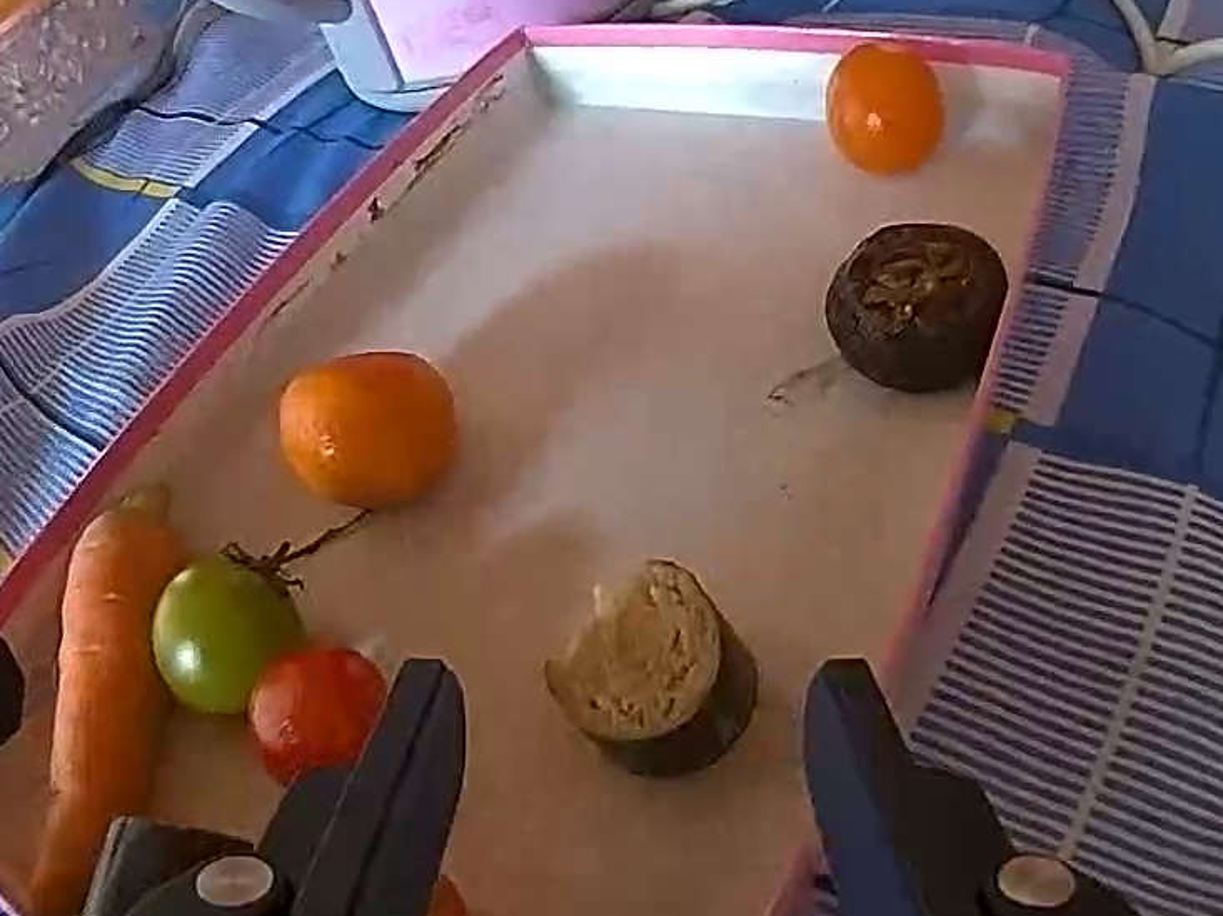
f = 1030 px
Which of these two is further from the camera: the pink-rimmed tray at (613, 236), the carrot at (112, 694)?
the pink-rimmed tray
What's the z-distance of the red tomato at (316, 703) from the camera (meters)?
roughly 0.175 meters
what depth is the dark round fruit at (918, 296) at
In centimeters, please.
roughly 21.3 centimeters
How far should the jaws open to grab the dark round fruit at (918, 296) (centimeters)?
roughly 3.8 centimeters
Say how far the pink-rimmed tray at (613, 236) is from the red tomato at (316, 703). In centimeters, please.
roughly 16.1 centimeters
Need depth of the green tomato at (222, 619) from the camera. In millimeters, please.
roughly 188 millimeters
